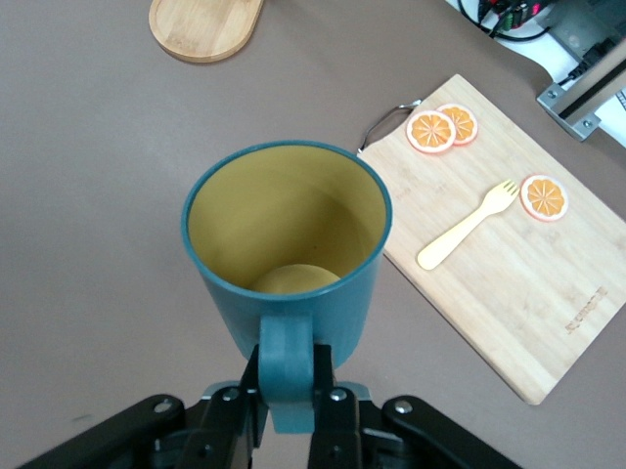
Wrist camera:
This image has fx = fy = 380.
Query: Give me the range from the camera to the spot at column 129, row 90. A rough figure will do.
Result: 19 inches
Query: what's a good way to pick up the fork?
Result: pinch it by the handle, away from the tines
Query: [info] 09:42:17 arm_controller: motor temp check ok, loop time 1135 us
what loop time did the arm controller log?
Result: it logged a loop time of 1135 us.
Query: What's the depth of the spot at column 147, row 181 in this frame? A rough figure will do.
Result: 18 inches
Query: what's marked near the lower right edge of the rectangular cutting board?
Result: a small line of brownish lettering
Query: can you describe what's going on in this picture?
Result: a black gripper is at the handle of a blue mug with a yellowish inside, above a plain grey-brown surface. to the right there's a light wooden cutting board with citrus slices and a pale fork on it. part of another wooden piece shows at the top, and some metal framing and cables are in the top right corner.
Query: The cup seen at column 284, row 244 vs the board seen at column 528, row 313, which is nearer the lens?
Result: the cup
